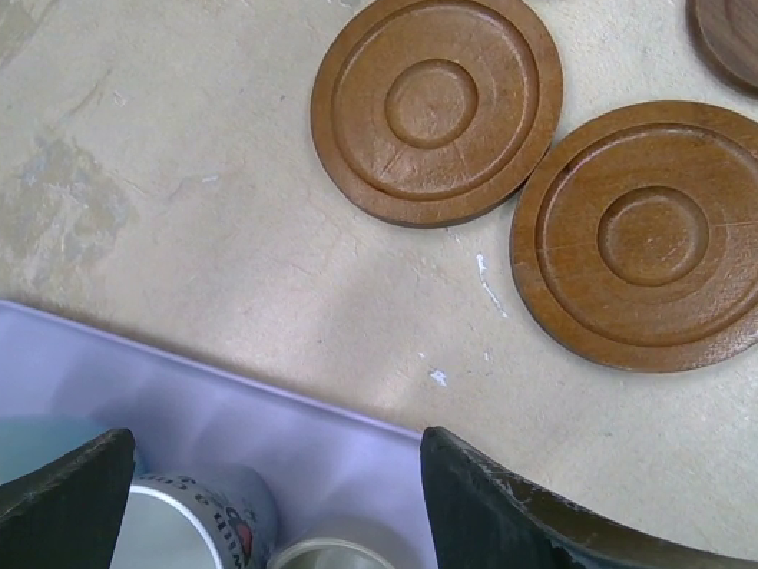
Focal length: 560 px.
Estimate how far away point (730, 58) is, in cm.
21.9
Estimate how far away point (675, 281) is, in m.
0.220
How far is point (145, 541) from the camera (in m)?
0.237
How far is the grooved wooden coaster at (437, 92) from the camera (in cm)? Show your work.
Physical size ≈ 10.8 cm
Edge pixels: (311, 113), (559, 113)
Size in the image = 559 - 311 = 248 px
Distance from the camera = focal length * physical size / size in the image = 560 * 10.8 / 248 = 24.4 cm
